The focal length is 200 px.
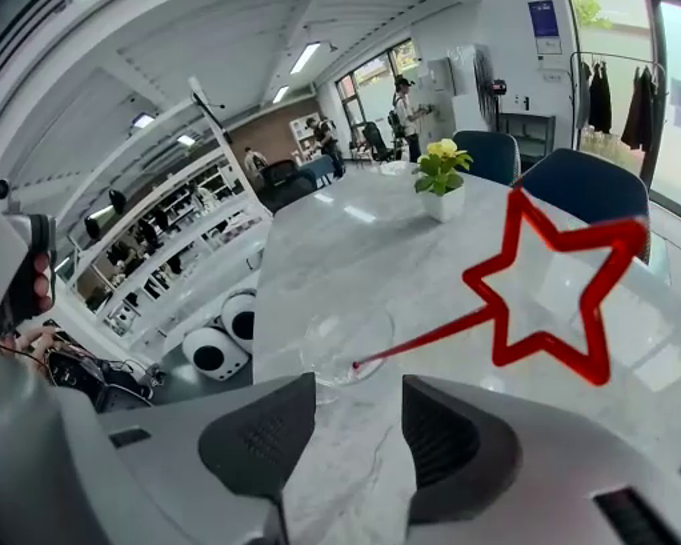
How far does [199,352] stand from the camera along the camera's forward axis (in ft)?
3.757

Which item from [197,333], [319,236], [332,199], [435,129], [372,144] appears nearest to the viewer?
[319,236]

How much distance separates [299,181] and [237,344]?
1395 mm

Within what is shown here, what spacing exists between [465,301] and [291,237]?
540mm

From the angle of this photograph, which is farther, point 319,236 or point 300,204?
point 300,204

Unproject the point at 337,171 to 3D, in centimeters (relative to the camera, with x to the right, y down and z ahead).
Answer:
(-9.7, -270.9, 506.4)

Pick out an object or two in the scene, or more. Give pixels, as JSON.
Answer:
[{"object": "clear cup", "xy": [327, 337]}]

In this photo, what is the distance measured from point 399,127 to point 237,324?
141.52 inches

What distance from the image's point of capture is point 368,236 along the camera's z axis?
49.6 centimetres

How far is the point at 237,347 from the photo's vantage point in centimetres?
127.3

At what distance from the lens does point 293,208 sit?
88.5 centimetres

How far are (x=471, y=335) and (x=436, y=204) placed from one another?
0.279 metres

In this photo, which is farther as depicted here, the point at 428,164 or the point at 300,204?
the point at 300,204

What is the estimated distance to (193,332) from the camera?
44.21 inches

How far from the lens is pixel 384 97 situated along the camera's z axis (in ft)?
13.726

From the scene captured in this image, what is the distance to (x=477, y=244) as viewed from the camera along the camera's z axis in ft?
1.147

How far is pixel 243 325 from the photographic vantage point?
4.093 feet

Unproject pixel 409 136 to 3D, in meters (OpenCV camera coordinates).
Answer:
(1.119, -2.273, 2.860)
